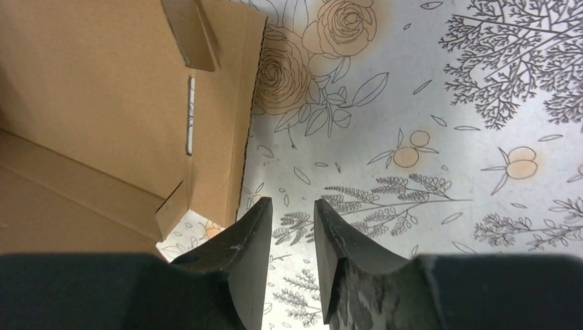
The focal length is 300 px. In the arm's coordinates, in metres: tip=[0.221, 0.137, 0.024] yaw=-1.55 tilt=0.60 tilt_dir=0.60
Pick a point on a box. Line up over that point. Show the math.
Box: at (104, 180)
Spot straight below the gripper: (306, 186)
Offset right in the image: about -0.157 m
Offset up in the image: about -0.017 m (measured in the arm's xy plane; from this camera angle, the point appears above the landing spot)
Image right, in the arm's axes = (cos(yaw), sin(yaw)) = (cos(-1.55), sin(-1.55)) = (0.021, -1.000)
Image up, in the arm's axes = (-sin(yaw), cos(yaw)) = (1.000, 0.021)
Move = offset right * image right + offset up * image up = -0.157 * (0.021, -1.000) + (-0.017) * (1.000, 0.021) = (-0.020, 0.157) m
Goal = tip + move = (0.221, 0.137) + (-0.020, 0.157) = (0.201, 0.294) m
Distance to move = sqrt((-0.020)^2 + 0.157^2) = 0.158 m
Already lined up (within 0.02 m)? 0.158 >= 0.02, so no
